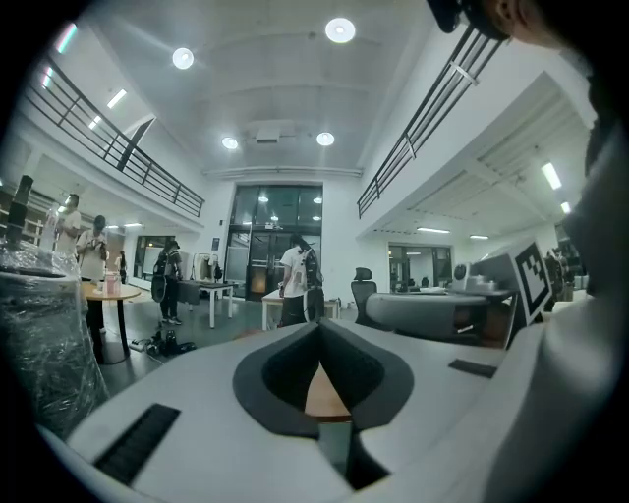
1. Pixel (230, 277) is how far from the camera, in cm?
461.6cm.
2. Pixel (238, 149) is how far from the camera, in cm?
412.3cm.
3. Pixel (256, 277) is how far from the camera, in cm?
467.4cm.
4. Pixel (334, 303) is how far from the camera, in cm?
178.2cm.
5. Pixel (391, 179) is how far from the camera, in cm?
277.8cm.
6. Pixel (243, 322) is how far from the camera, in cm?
259.5cm.
